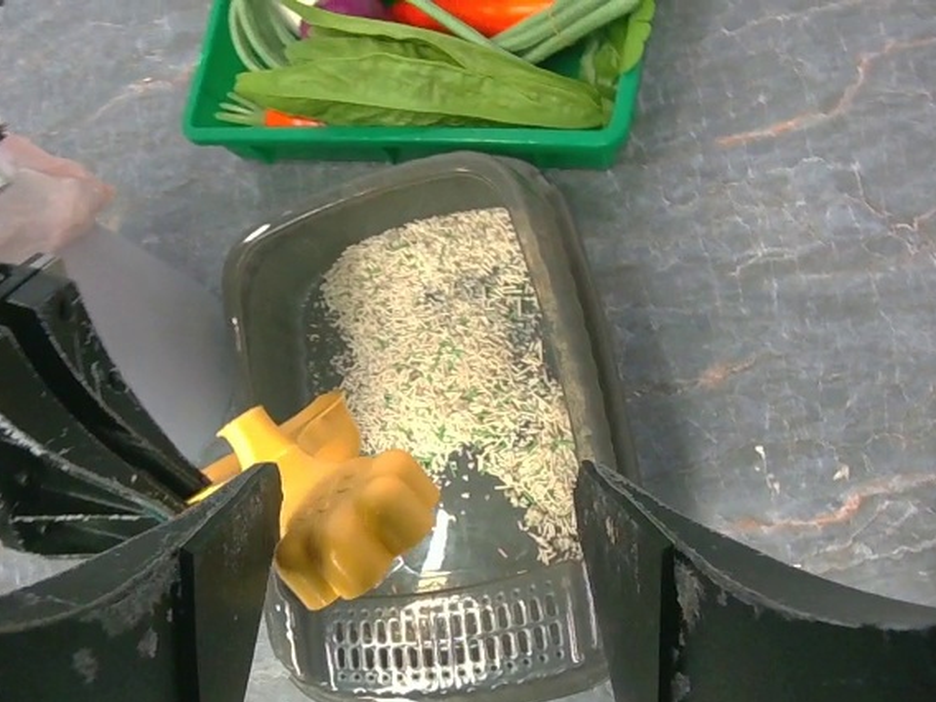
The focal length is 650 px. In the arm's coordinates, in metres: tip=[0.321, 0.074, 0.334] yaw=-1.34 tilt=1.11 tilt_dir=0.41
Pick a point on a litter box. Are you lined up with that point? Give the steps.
Litter box: at (483, 633)
Going straight down, the gripper lands at: (587, 507)
Gap right in the picture: about -0.058 m
Gap up in the picture: about -0.076 m
Picture right, in the arm's axes = (cos(yaw), sin(yaw)) = (cos(-1.34), sin(-1.34)) = (0.229, -0.973)
Picture up, in the arm's axes = (-sin(yaw), cos(yaw)) = (0.973, 0.229)
Move = gap right * picture right + gap up * picture up = -0.058 * (0.229, -0.973) + (-0.076) * (0.973, 0.229) = (-0.087, 0.039) m
New position = tip + move = (0.321, 0.074) + (-0.087, 0.039) = (0.234, 0.113) m
Length of the move = sqrt((-0.087)^2 + 0.039^2) = 0.095 m
Lined up (within 0.02 m)? 0.095 >= 0.02, so no
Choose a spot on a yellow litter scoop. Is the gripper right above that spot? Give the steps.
Yellow litter scoop: at (356, 510)
Going straight down, the gripper lands at: (587, 507)
Gap right in the picture: about -0.014 m
Gap up in the picture: about -0.008 m
Picture right, in the arm's axes = (cos(yaw), sin(yaw)) = (cos(-1.34), sin(-1.34)) = (0.229, -0.973)
Picture up, in the arm's axes = (-sin(yaw), cos(yaw)) = (0.973, 0.229)
Move = gap right * picture right + gap up * picture up = -0.014 * (0.229, -0.973) + (-0.008) * (0.973, 0.229) = (-0.011, 0.012) m
New position = tip + move = (0.321, 0.074) + (-0.011, 0.012) = (0.310, 0.086) m
Length of the move = sqrt((-0.011)^2 + 0.012^2) = 0.016 m
Lined up (within 0.02 m)? 0.016 < 0.02, so yes
